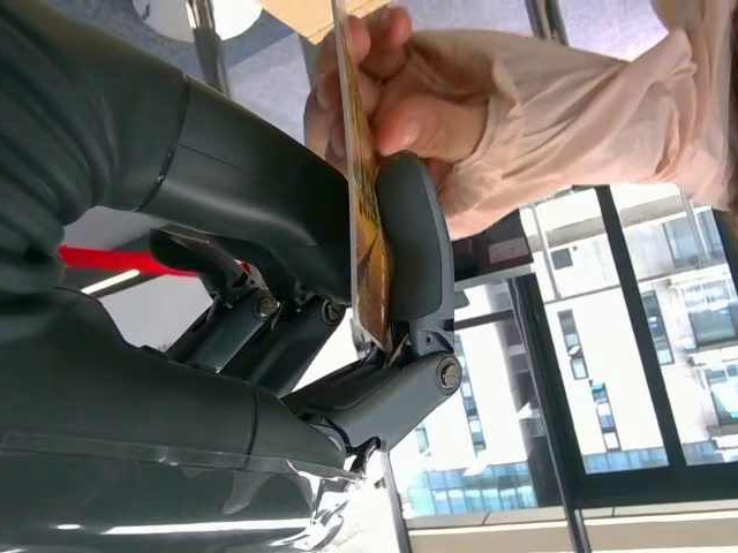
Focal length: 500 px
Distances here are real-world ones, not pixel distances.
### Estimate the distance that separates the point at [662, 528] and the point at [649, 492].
Approximately 0.28 m.

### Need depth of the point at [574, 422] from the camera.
Approximately 3.02 m.

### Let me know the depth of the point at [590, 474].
Approximately 2.94 m.

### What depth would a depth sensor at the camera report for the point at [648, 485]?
Approximately 2.76 m.

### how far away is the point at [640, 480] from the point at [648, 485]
Approximately 0.05 m.

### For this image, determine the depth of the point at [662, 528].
Approximately 2.82 m.

